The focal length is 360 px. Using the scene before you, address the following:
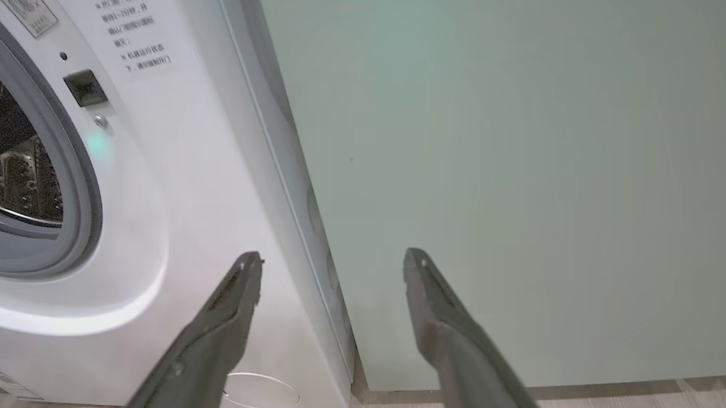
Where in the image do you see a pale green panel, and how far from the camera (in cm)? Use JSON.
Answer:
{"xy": [517, 125], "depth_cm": 21.5}

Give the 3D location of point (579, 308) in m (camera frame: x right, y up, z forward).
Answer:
(0.189, -0.092, 0.320)

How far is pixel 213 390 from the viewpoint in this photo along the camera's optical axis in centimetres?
6.5

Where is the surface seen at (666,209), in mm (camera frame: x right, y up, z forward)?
(208, -3, 252)

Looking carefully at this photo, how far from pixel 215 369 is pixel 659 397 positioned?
1.980ft

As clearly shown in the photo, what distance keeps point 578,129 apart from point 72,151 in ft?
1.159

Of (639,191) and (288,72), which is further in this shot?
(639,191)

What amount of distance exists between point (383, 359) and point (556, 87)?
0.301 meters

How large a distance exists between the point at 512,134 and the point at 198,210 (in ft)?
0.724

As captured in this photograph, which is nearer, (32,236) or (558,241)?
(558,241)

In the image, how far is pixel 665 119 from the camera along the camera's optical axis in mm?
213

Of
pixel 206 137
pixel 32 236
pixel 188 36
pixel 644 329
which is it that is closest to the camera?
pixel 188 36

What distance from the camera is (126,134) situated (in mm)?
238

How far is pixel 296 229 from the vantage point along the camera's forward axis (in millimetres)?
281

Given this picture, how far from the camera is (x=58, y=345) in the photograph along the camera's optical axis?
1.301 feet

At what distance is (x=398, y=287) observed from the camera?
0.307 metres

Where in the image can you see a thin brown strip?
(589, 389)

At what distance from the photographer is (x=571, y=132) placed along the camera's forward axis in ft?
0.715

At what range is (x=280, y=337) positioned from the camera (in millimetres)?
355
